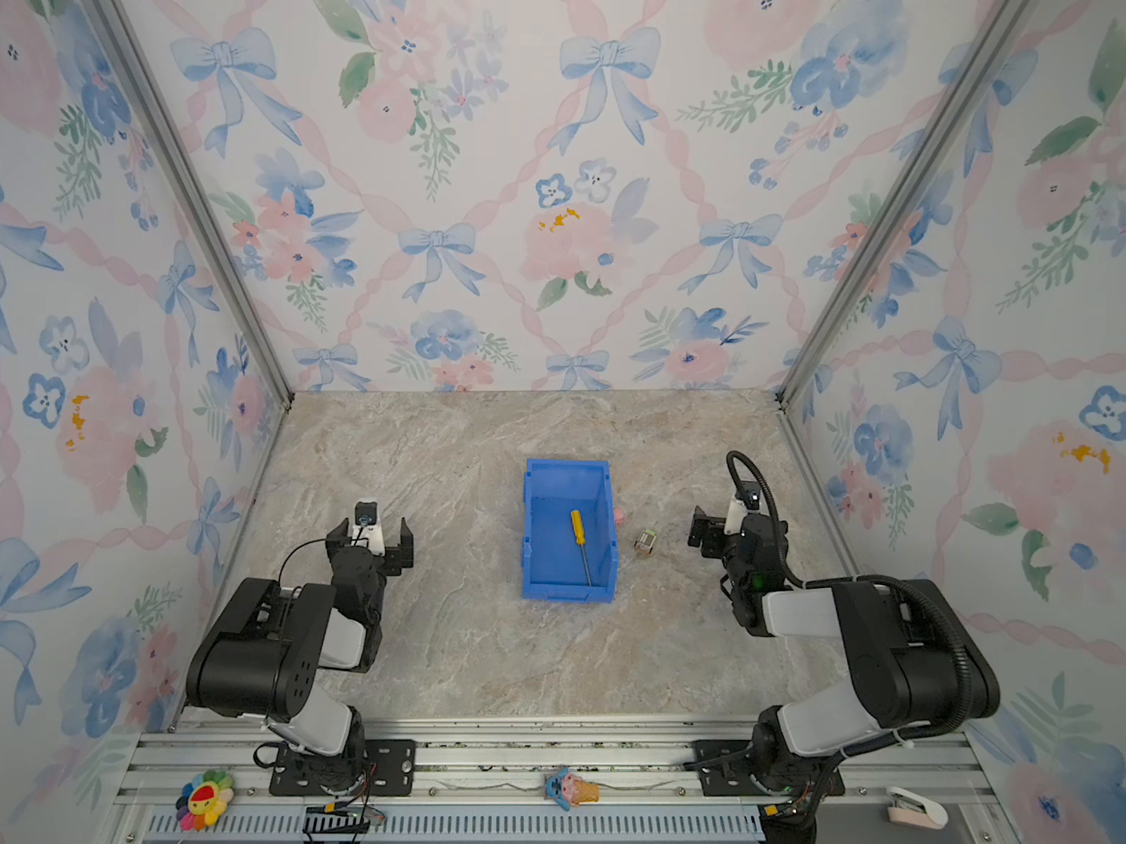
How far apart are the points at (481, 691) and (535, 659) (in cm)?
10.0
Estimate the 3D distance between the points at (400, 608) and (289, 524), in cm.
28.9
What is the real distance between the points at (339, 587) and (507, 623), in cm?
32.0
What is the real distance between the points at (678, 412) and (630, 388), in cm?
12.4
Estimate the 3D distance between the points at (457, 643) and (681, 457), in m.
0.60
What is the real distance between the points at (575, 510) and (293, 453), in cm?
60.8
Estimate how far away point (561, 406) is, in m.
1.21
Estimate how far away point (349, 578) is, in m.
0.70
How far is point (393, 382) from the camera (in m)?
1.24
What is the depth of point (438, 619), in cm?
89.8
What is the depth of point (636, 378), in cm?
123.5
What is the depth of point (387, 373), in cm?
122.2
